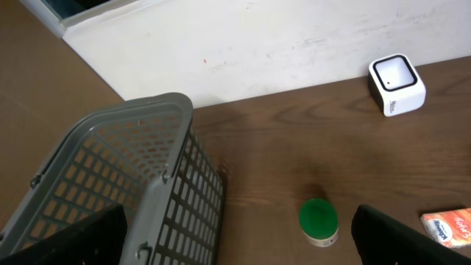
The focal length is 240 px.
How far in the gripper's pointing direction does the green-lidded jar lie beyond the fingertips (inches)?
9.5
Which way must you shift to be aligned with the green-lidded jar: left or right?
right
